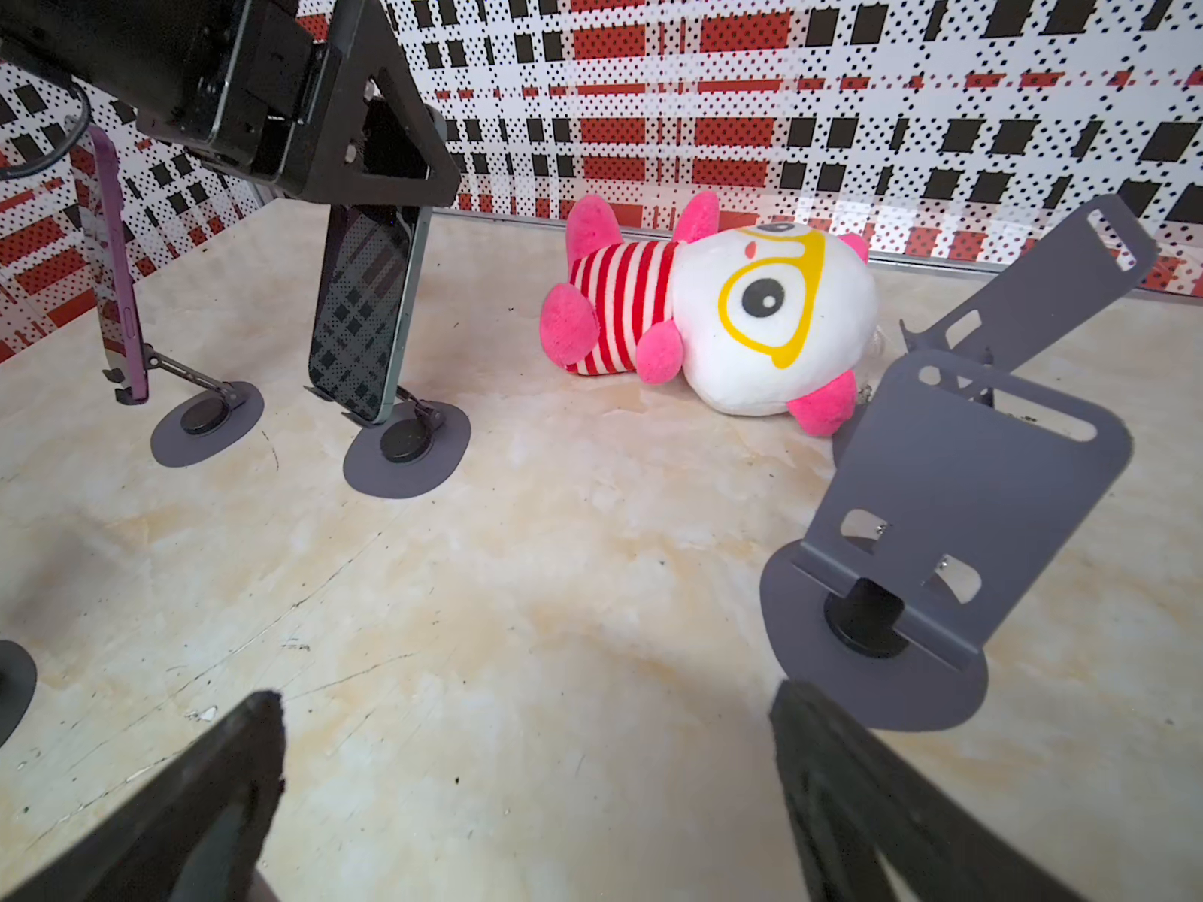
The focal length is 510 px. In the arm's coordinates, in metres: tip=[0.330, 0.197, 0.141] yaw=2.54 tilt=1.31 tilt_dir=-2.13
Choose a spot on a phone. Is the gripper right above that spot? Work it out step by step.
Phone: at (365, 313)
Spot straight below the gripper: (575, 874)
Gap right in the picture ≈ -0.088 m
Gap up in the picture ≈ 0.205 m
Picture right, in the arm's axes = (cos(yaw), sin(yaw)) = (cos(2.54), sin(2.54)) = (-0.824, 0.566)
Picture up, in the arm's axes = (-sin(yaw), cos(yaw)) = (-0.566, -0.824)
Move = gap right * picture right + gap up * picture up = -0.088 * (-0.824, 0.566) + 0.205 * (-0.566, -0.824) = (-0.044, -0.219) m
Target = tip + move = (0.330, 0.197) + (-0.044, -0.219) = (0.286, -0.022) m
Distance to move = sqrt((-0.044)^2 + (-0.219)^2) = 0.223 m
Lined up (within 0.02 m)? 0.223 >= 0.02, so no
